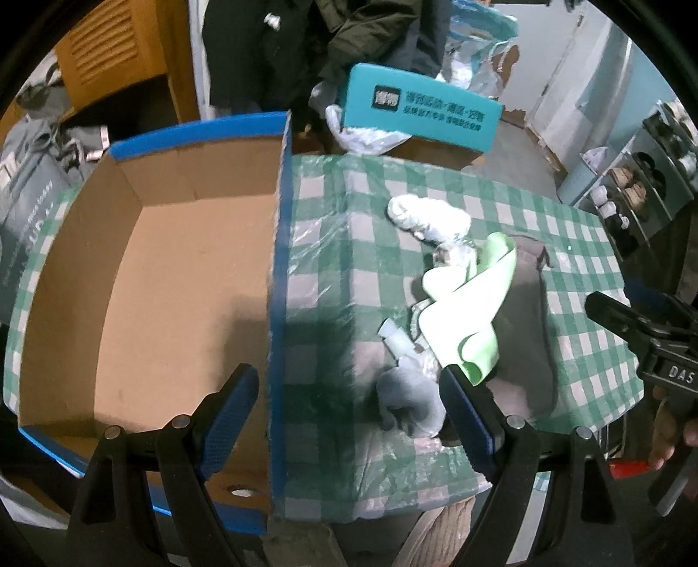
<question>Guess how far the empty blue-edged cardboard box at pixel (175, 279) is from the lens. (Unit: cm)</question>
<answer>Somewhere near 24.6 centimeters.</answer>
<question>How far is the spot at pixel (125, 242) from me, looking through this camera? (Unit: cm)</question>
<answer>I'd say 24.9 centimeters.</answer>
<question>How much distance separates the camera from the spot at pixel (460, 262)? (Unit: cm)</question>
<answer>It's 24.5 centimeters away.</answer>
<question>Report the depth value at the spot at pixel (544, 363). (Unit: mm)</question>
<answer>Estimated at 229 millimeters.</answer>
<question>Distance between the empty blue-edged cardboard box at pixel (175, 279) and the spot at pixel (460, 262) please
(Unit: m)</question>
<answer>Close to 0.297 meters.</answer>
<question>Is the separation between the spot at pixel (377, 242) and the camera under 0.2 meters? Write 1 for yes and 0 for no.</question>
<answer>0</answer>
